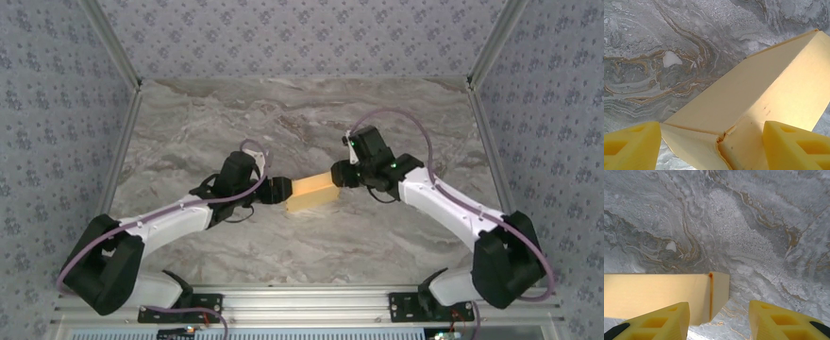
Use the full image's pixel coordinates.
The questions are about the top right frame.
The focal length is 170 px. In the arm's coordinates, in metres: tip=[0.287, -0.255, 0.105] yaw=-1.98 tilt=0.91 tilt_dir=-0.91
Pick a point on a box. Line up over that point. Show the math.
Box: at (777, 79)
Where the gripper would land: (711, 131)
Gap right in the image ≈ 0.046 m
Gap up in the image ≈ 0.032 m
Image right, in the arm's axes = (cos(yaw), sin(yaw)) = (cos(-1.98), sin(-1.98)) = (-0.398, -0.917)
Image up, in the arm's axes = (-sin(yaw), cos(yaw)) = (0.917, -0.398)
Move = gap right × image right + gap up × image up = 0.046 × (-0.398, -0.917) + 0.032 × (0.917, -0.398) = (0.011, -0.055) m
Target = tip + move = (0.287, -0.255) + (0.011, -0.055) = (0.298, -0.310) m
Distance to move = √(0.011² + (-0.055)²) = 0.056 m
Lined up to begin with (within 0.02 m)? 0.056 ≥ 0.02, so no
